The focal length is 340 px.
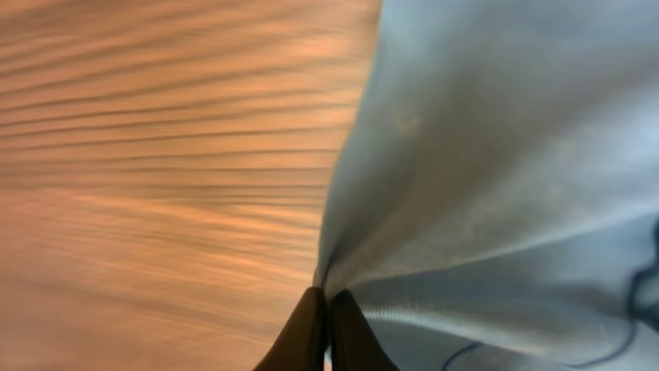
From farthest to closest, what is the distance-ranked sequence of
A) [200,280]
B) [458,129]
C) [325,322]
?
[200,280], [458,129], [325,322]

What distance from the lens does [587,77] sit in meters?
0.097

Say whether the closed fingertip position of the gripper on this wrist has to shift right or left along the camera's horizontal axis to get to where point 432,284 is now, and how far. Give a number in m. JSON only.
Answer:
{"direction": "right", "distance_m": 0.043}

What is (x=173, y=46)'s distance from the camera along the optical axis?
0.137m

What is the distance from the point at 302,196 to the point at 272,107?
41mm

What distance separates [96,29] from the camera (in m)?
0.142

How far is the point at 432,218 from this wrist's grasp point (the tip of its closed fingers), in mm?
55

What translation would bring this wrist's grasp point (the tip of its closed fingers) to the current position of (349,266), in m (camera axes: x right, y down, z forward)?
(0.010, 0.000, 0.045)

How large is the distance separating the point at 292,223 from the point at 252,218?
0.021 metres

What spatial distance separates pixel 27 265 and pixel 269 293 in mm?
180

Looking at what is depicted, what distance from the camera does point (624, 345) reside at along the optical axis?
123 millimetres

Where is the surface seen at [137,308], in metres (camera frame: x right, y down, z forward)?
(-0.123, 0.081, 0.215)

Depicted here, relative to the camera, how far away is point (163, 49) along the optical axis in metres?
0.139

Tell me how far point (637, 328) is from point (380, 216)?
0.328ft

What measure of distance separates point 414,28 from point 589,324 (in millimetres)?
125

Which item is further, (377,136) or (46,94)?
(46,94)

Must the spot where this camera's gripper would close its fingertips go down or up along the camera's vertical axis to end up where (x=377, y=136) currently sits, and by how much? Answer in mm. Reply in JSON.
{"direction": "up", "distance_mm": 52}

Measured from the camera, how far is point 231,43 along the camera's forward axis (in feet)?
0.428

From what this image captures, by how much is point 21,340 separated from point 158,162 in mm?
243

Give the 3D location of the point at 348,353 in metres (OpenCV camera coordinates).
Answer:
(0.004, 0.030, 0.059)

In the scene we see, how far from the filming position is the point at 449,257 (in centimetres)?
12.8

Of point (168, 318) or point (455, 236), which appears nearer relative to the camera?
point (455, 236)

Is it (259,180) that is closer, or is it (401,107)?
(401,107)

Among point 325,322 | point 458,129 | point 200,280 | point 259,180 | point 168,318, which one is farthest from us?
point 168,318

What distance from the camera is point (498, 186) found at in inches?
4.53

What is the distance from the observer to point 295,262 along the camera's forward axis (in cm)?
16.6

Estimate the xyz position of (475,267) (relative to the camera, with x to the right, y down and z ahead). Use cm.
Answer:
(5.7, 3.2, 12.7)
